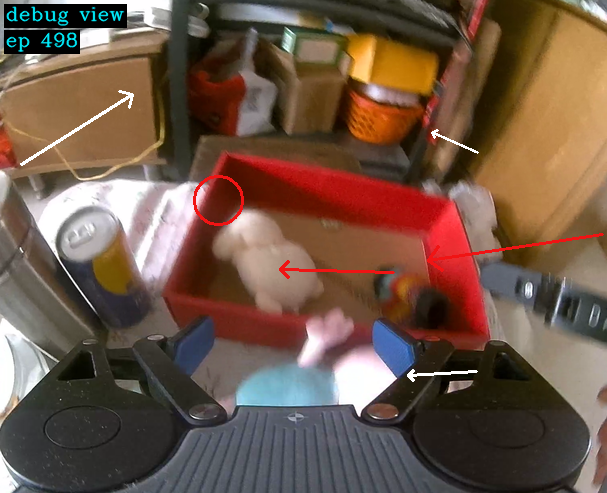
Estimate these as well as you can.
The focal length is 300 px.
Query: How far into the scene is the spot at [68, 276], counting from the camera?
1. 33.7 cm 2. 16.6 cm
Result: 2. 16.6 cm
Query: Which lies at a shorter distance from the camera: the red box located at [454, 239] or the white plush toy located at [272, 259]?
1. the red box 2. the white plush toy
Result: 2. the white plush toy
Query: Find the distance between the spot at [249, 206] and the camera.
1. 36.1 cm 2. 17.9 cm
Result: 1. 36.1 cm
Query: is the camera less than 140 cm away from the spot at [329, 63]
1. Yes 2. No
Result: 1. Yes
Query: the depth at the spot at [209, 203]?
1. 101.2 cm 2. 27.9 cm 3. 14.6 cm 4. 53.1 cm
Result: 2. 27.9 cm
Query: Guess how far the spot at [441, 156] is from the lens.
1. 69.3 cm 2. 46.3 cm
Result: 1. 69.3 cm
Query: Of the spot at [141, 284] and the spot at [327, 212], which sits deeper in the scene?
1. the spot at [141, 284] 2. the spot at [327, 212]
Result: 2. the spot at [327, 212]
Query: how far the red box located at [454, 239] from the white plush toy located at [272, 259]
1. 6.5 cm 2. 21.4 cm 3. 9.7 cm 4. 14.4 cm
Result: 2. 21.4 cm
